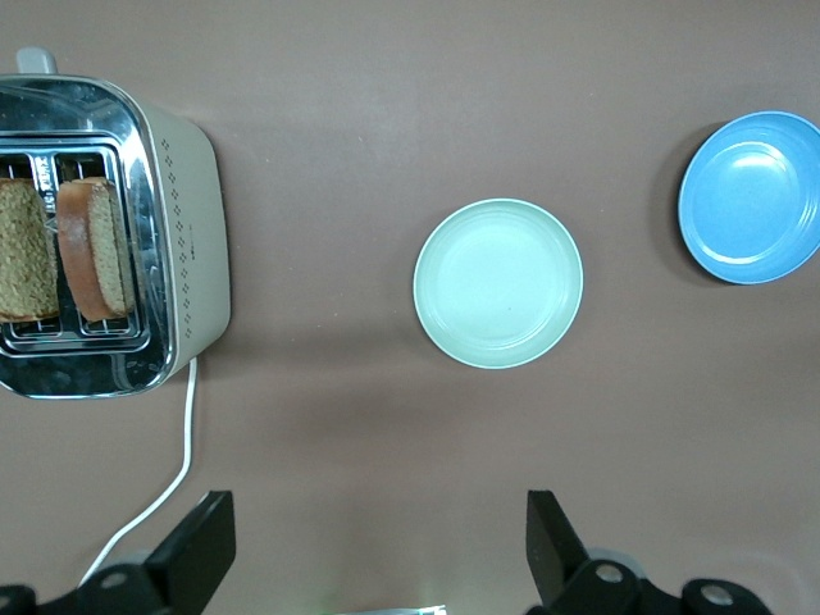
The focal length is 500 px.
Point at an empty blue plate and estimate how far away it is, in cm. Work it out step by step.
Pixel: (752, 196)
Edges: (748, 114), (748, 285)
Span in the image = 285 − 114 = 171 px
Actual span ≈ 19.7 cm
Distance = focal length × actual span / span in the image = 500 × 19.7 / 171 = 57.6 cm
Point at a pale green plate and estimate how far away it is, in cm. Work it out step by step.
Pixel: (499, 283)
Edges: (413, 284), (583, 284)
Span in the image = 583 − 413 = 170 px
Actual span ≈ 20.1 cm
Distance = focal length × actual span / span in the image = 500 × 20.1 / 170 = 59.1 cm
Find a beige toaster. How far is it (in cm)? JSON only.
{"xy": [186, 231], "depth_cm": 43.3}
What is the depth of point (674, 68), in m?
0.563
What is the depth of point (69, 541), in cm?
61.4
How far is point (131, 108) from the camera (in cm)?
36.8
